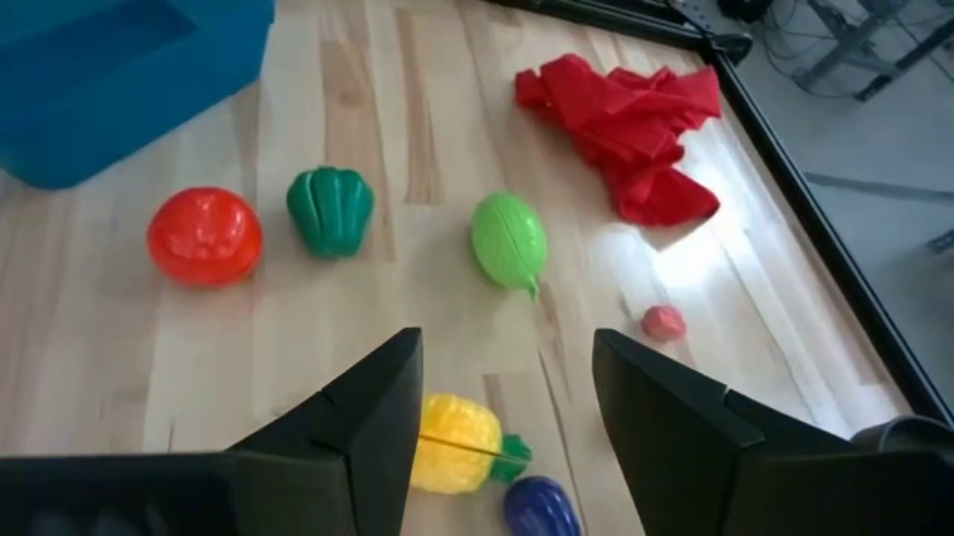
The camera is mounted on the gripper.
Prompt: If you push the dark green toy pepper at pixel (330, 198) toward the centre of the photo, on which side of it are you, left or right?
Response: Left

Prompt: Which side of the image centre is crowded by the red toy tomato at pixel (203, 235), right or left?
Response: Left

